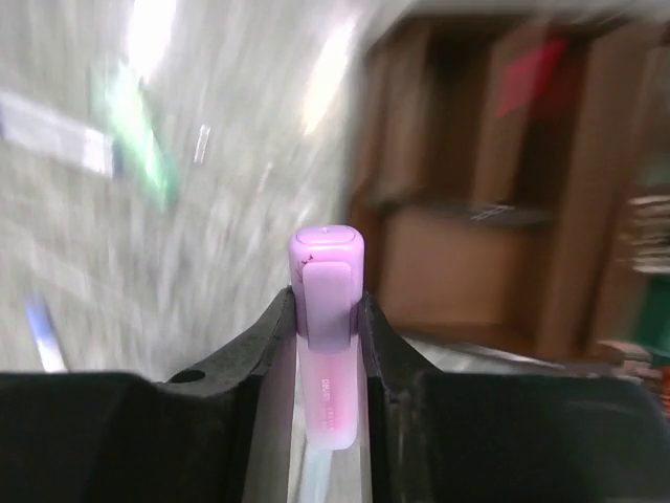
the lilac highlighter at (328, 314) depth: 13.3 centimetres.
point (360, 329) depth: 11.2 centimetres.
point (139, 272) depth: 30.2 centimetres.
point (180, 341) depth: 31.8 centimetres.
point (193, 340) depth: 32.0 centimetres.
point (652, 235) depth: 30.8 centimetres.
